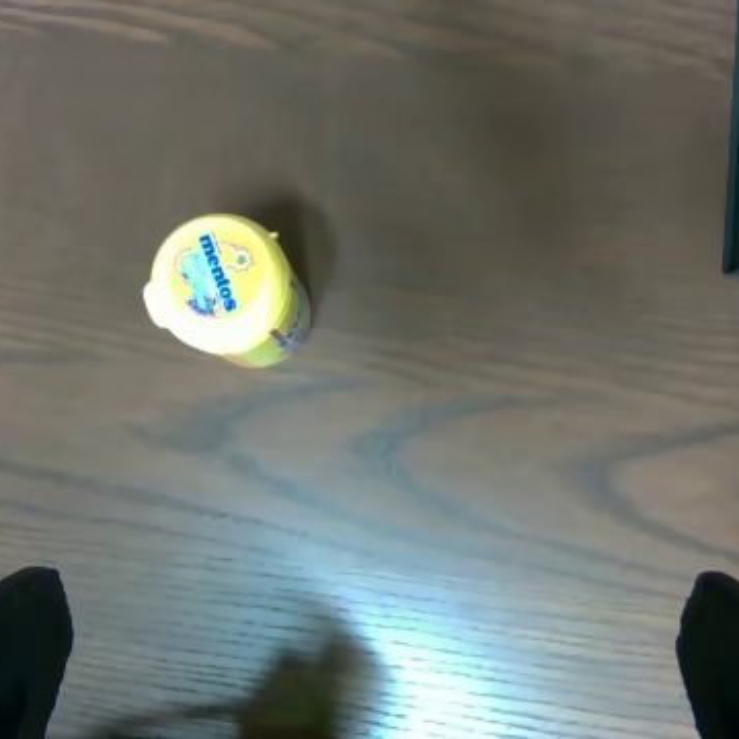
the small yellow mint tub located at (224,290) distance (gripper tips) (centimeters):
18.8
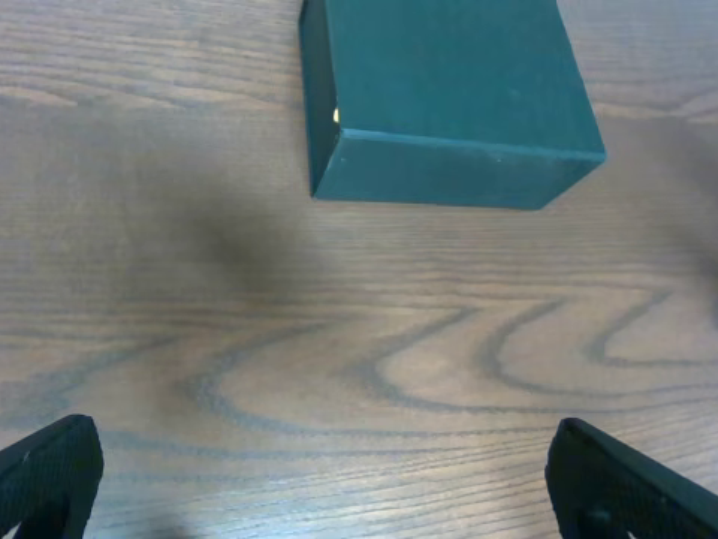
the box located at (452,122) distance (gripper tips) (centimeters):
27.5
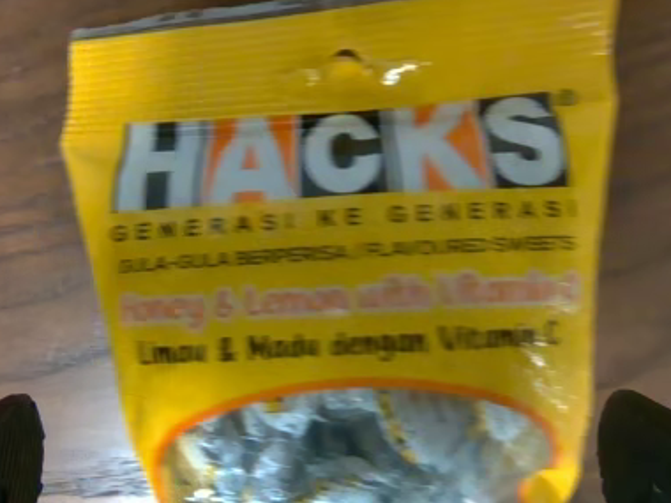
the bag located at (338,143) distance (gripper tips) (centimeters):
5.4
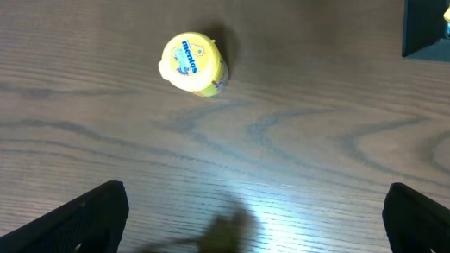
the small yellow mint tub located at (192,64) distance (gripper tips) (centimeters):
18.8
